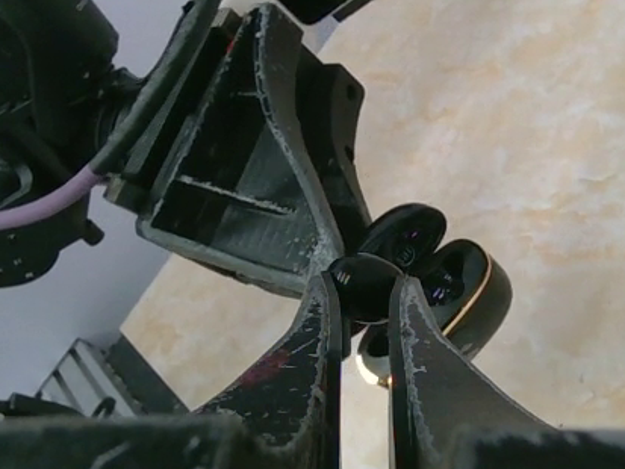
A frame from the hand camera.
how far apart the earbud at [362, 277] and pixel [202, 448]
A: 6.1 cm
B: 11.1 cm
B
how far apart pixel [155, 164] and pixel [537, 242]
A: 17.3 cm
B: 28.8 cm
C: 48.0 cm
B
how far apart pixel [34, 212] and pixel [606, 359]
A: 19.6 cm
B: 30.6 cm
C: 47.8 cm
B
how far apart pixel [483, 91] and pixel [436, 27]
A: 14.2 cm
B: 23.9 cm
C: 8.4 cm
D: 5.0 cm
A
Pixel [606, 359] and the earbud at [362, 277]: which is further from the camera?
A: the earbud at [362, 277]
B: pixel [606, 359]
B
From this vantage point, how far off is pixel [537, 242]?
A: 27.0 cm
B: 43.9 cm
B
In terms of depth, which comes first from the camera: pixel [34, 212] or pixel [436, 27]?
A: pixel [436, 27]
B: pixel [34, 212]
B
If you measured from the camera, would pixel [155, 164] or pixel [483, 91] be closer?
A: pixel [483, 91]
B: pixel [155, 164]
B
